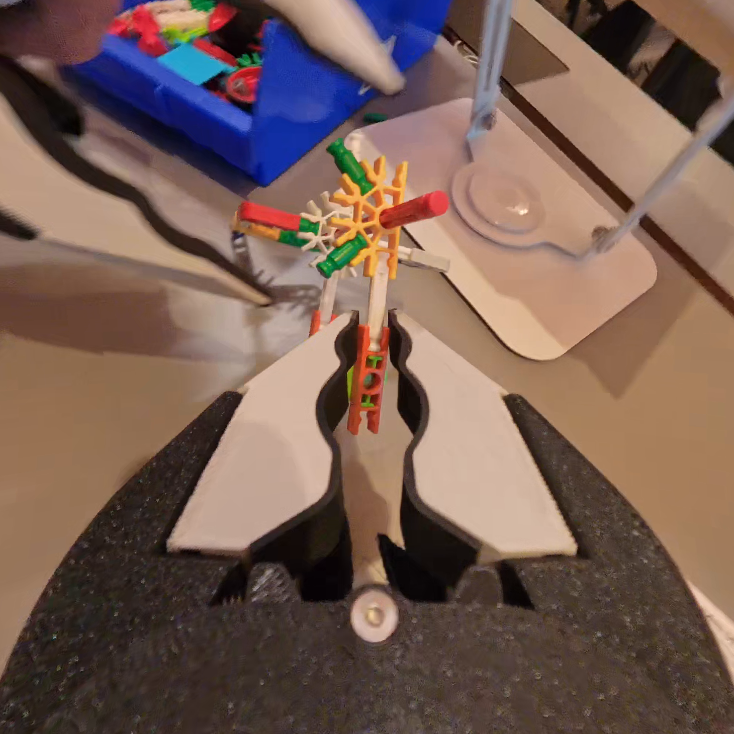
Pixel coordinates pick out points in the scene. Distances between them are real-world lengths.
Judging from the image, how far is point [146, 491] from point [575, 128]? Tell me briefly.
The distance is about 454 millimetres.
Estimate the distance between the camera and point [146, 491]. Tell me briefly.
Close to 73 millimetres.
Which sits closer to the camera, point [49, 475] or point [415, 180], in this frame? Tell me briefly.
Looks like point [49, 475].
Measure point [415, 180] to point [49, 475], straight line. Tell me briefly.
Estimated: 282 millimetres.
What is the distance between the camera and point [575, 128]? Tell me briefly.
371 millimetres or so.
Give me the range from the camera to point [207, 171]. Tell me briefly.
271 millimetres from the camera.
